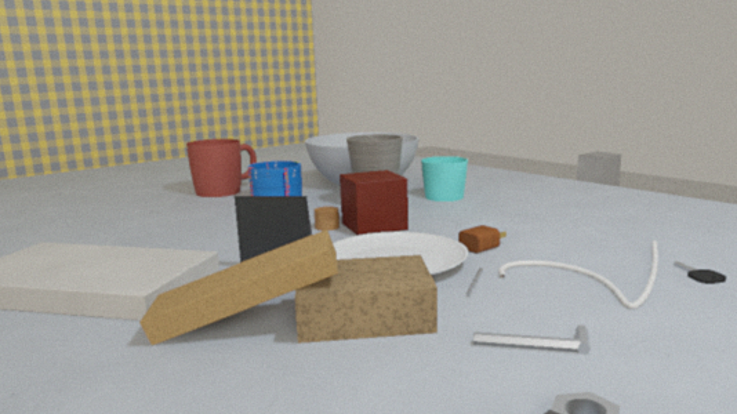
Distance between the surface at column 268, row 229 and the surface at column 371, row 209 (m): 0.139
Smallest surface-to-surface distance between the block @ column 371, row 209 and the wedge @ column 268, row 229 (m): 0.090
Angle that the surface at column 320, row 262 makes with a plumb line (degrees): 0
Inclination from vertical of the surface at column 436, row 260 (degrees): 88
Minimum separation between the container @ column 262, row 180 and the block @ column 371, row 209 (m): 0.146
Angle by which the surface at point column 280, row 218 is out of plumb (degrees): 0
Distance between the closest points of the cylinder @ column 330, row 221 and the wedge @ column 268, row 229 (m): 0.110
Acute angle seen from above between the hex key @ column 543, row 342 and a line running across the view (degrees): 15
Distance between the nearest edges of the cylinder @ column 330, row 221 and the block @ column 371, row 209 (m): 0.005
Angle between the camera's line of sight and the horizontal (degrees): 13
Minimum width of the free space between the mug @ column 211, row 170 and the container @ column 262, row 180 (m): 0.030
